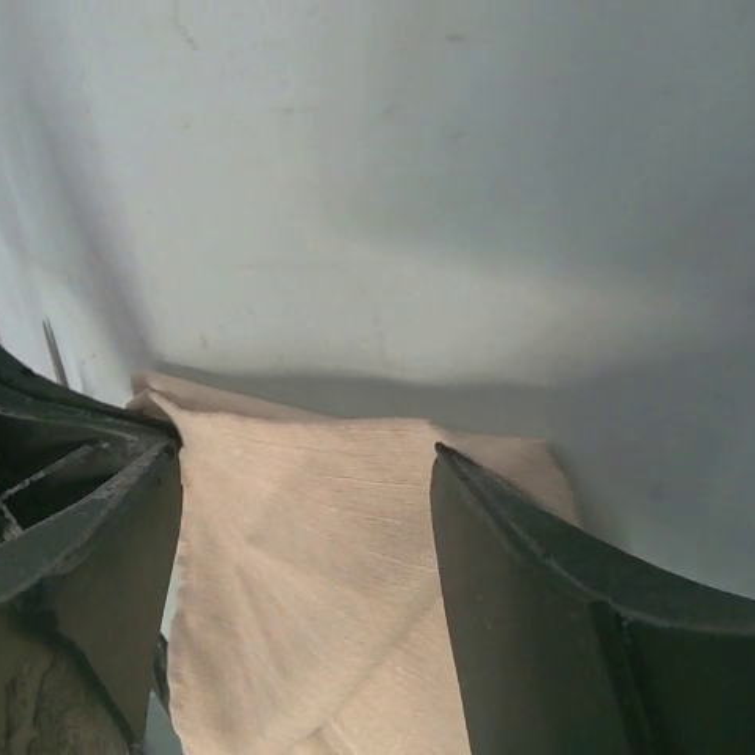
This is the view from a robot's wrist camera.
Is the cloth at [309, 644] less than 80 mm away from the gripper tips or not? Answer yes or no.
no
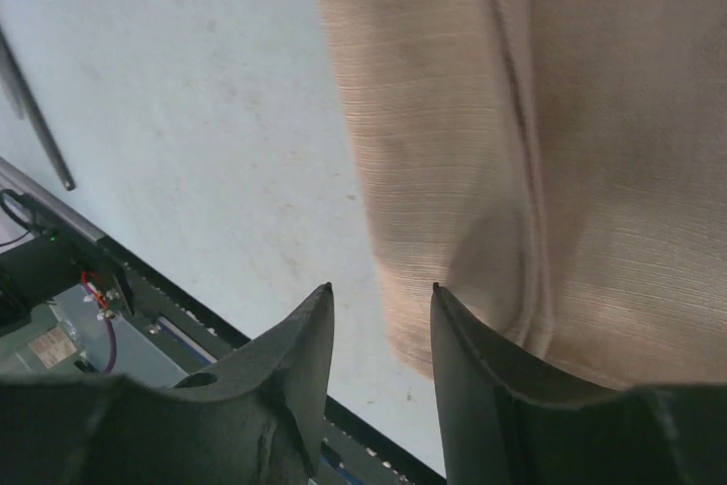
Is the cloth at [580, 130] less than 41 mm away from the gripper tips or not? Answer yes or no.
no
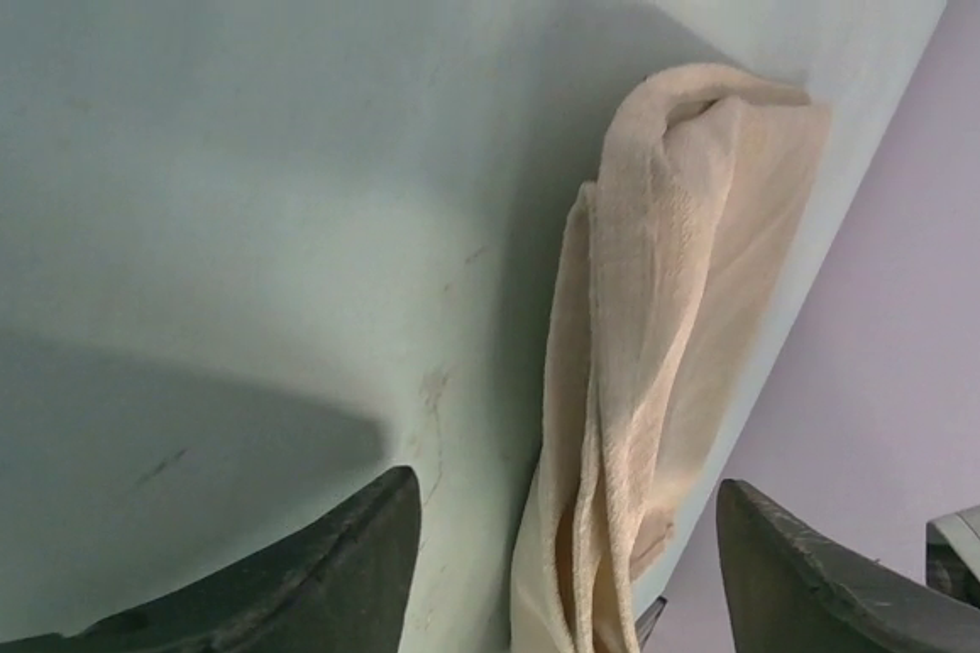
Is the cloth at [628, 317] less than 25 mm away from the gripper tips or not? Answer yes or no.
no
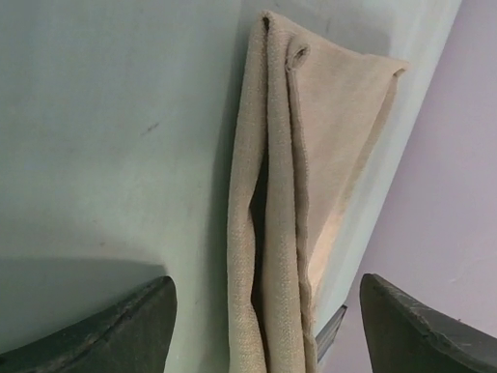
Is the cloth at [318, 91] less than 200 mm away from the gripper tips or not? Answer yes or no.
yes
